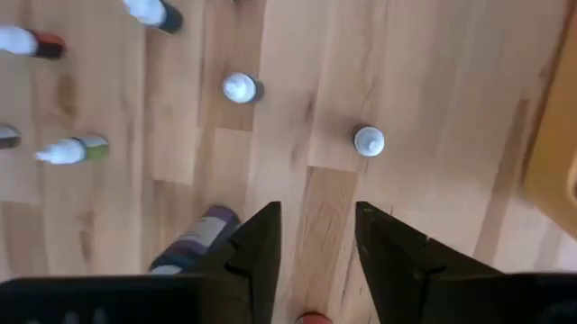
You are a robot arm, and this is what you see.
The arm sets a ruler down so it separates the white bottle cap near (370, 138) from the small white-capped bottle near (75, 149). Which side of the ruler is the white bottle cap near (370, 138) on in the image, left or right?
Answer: right
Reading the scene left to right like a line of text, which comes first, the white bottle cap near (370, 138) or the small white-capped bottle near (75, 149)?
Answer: the small white-capped bottle
